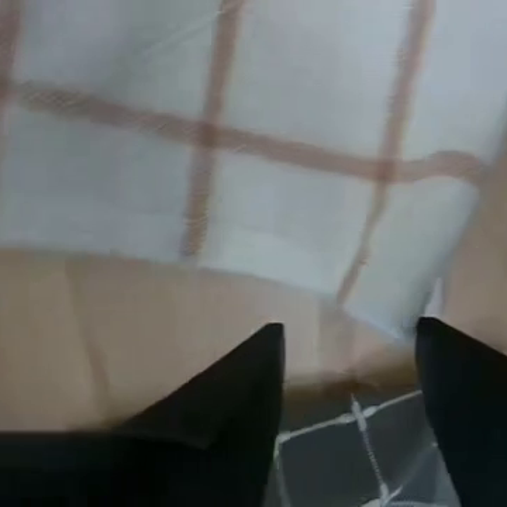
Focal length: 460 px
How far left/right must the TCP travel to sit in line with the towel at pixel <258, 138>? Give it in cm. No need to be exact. left 3
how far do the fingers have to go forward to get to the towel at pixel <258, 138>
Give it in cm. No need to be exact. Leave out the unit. 6
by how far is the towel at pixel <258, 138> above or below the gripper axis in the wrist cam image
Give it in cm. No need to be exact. up 4
